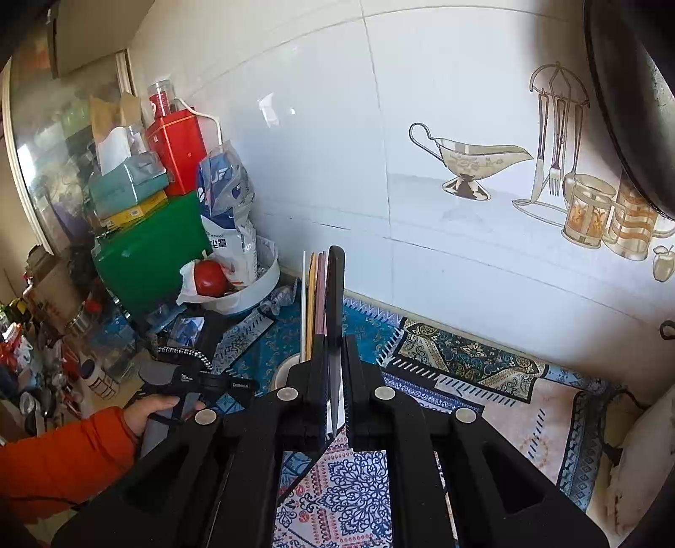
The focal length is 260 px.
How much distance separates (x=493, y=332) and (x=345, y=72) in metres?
0.402

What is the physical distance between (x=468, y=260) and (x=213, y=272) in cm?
42.5

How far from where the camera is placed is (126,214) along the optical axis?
450 mm

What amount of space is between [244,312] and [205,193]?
0.749 feet

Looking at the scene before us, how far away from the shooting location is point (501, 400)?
0.973 ft

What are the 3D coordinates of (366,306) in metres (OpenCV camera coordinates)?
(0.061, 0.047, 0.436)

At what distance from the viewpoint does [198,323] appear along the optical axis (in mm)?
298

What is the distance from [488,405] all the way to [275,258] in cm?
45.1

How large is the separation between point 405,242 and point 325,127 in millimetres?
191

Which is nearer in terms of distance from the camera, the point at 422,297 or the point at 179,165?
the point at 422,297

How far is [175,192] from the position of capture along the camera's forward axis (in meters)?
0.505

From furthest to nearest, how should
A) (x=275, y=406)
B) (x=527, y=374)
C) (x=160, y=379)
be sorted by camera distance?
(x=527, y=374)
(x=160, y=379)
(x=275, y=406)

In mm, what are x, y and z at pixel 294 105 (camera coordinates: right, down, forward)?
(-50, -244, 306)

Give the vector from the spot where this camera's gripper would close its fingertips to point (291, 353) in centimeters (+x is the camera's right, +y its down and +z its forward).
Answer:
(-6.8, 9.6, 31.3)

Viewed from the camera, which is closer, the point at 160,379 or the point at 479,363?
the point at 160,379

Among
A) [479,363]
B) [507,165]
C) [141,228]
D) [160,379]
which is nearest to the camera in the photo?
[507,165]

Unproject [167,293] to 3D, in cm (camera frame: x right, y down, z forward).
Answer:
(-36.7, 3.3, 50.8)

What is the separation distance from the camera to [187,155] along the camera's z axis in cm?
46.5

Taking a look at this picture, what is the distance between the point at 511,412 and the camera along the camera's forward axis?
10.88 inches

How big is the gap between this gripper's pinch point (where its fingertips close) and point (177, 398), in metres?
0.216

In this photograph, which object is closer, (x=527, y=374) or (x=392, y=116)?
(x=392, y=116)

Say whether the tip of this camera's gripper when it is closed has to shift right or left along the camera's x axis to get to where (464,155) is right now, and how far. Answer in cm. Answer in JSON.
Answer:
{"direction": "right", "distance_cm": 13.9}

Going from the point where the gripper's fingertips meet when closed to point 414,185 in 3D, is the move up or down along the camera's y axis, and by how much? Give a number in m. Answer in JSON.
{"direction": "up", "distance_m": 0.147}

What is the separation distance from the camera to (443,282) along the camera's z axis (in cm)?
34.0

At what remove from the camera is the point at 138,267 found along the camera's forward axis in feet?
1.445

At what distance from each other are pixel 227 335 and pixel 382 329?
1.006 ft

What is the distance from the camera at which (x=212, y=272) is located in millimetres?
456
